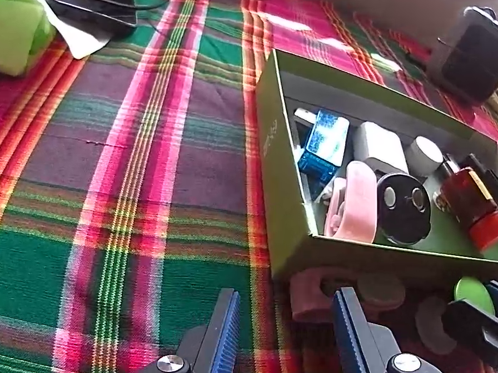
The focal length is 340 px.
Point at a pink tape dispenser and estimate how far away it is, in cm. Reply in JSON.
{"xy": [351, 219], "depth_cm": 15.3}
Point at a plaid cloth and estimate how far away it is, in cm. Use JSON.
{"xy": [39, 229], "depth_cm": 11.5}
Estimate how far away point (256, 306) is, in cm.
13.6
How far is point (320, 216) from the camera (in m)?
0.176
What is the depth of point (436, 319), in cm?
15.5
